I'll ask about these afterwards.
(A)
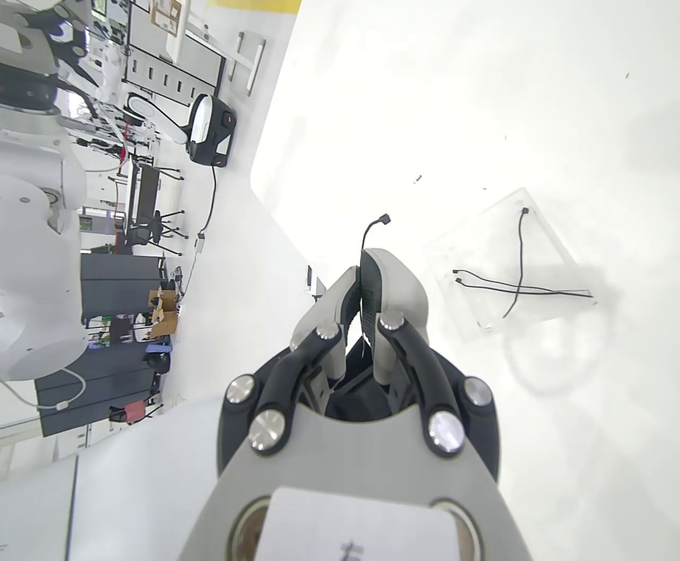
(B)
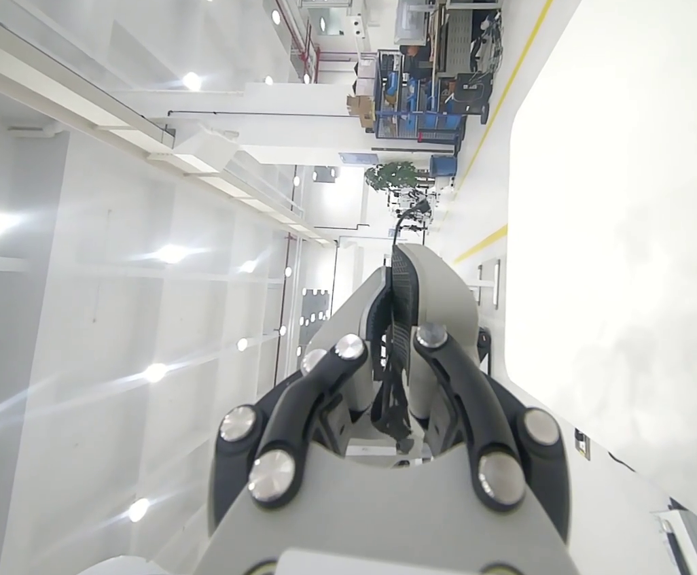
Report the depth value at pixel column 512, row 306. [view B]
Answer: About 23 inches.
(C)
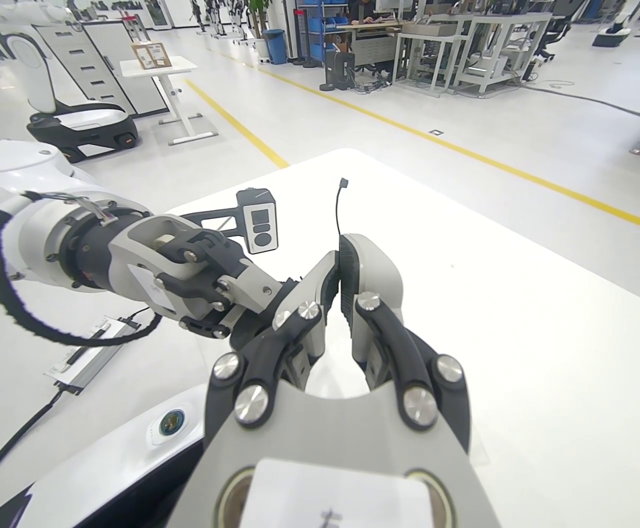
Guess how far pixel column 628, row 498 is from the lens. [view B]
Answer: Close to 43 inches.
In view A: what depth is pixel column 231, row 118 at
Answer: Pixel column 231, row 118 sits about 101 inches away.
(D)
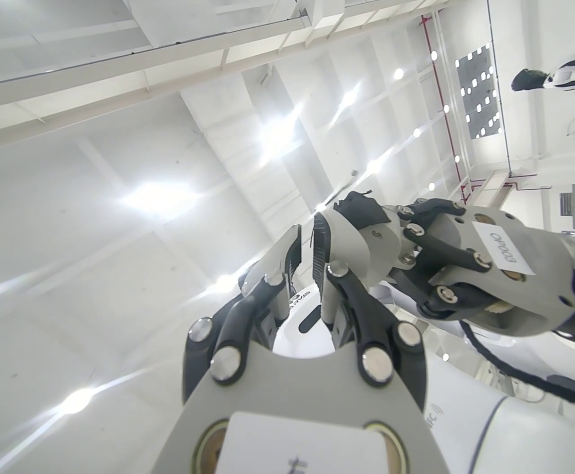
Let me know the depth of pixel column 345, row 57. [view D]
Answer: I'd estimate 130 inches.
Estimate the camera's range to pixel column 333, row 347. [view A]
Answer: Depth: 3 inches.
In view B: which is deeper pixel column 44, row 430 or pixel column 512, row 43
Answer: I think pixel column 44, row 430.
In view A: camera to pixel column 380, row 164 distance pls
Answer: Roughly 12 inches from the viewpoint.
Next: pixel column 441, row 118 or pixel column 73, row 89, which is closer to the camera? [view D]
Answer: Pixel column 73, row 89, by the look of it.
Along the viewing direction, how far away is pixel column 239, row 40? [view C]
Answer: Its depth is about 206 inches.
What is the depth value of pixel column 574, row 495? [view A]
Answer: About 7 inches from the camera.
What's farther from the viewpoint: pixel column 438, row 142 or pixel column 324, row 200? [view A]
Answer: Pixel column 324, row 200, it's more distant.
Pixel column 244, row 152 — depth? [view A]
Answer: Pixel column 244, row 152 sits about 96 inches away.
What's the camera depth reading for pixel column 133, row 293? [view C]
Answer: Approximately 7 inches.
